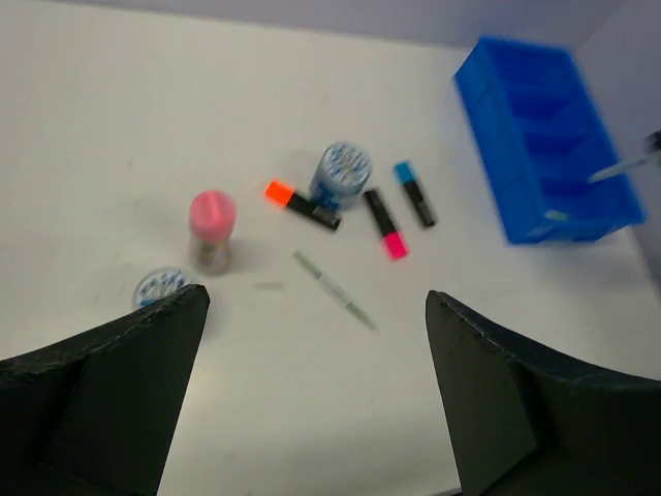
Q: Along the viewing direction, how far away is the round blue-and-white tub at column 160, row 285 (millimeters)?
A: 387
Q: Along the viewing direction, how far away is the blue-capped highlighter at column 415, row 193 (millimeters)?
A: 585
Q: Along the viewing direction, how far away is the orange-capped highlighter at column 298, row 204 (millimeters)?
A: 525
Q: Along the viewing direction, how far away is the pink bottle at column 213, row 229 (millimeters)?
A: 366
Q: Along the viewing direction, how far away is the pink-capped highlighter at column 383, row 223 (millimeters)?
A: 552
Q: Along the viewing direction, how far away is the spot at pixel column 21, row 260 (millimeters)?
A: 423
